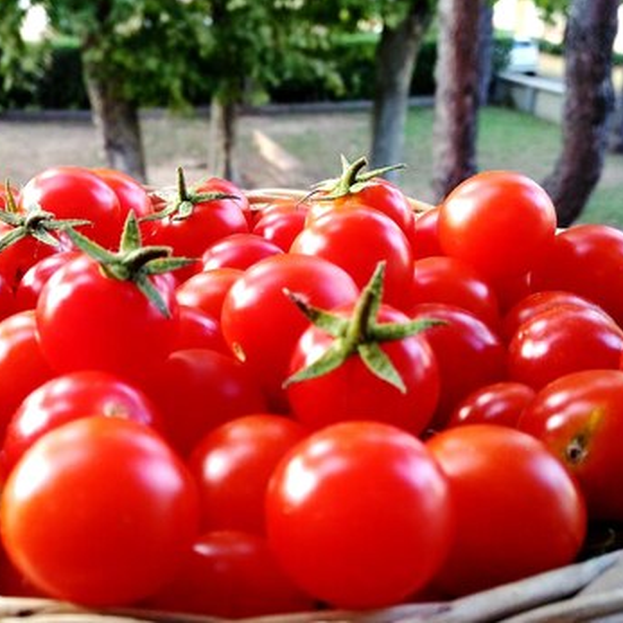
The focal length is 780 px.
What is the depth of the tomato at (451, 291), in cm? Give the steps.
Opposite edges: (412, 282), (500, 308)
True size ≈ 2.2 cm
Size in pixels = √((500 - 412)² + (308 - 282)²) = 92 px
Distance = focal length × true size / size in pixels = 780 × 2.2 / 92 = 18.7 cm
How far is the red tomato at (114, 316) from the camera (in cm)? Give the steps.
Opposite edges: (35, 320), (175, 320)
True size ≈ 2.5 cm
Size in pixels = 175 - 35 = 140 px
Distance = focal length × true size / size in pixels = 780 × 2.5 / 140 = 13.9 cm
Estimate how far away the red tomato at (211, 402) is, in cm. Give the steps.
Opposite edges: (162, 428), (254, 378)
True size ≈ 2.0 cm
Size in pixels = √((254 - 162)² + (428 - 378)²) = 105 px
Distance = focal length × true size / size in pixels = 780 × 2.0 / 105 = 14.9 cm
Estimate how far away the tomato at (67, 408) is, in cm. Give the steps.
Opposite edges: (2, 448), (154, 407)
True size ≈ 2.7 cm
Size in pixels = √((154 - 2)² + (448 - 407)²) = 157 px
Distance = focal length × true size / size in pixels = 780 × 2.7 / 157 = 13.4 cm
